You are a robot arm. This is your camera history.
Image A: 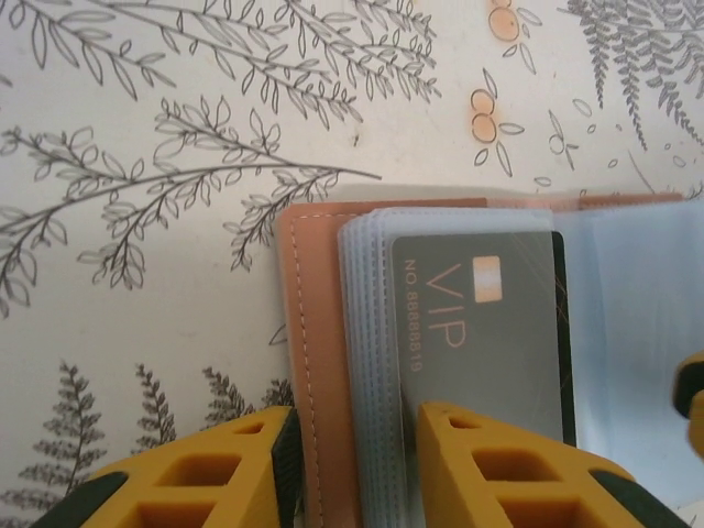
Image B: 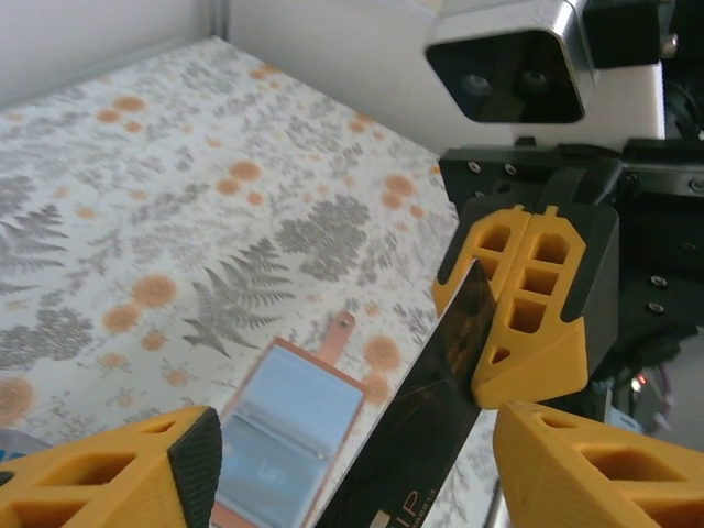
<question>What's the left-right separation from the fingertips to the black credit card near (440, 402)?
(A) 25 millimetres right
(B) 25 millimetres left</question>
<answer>A</answer>
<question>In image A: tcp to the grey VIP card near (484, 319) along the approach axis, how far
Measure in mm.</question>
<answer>18 millimetres</answer>
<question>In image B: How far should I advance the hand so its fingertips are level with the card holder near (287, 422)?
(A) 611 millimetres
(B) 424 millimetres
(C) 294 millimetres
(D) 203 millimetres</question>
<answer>D</answer>
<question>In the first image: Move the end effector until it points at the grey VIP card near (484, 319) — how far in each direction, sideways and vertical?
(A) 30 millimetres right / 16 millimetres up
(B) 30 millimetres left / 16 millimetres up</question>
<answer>A</answer>
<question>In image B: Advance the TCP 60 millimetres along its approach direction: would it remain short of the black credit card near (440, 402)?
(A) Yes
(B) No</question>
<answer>B</answer>
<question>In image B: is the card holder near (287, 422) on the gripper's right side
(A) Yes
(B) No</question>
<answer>B</answer>
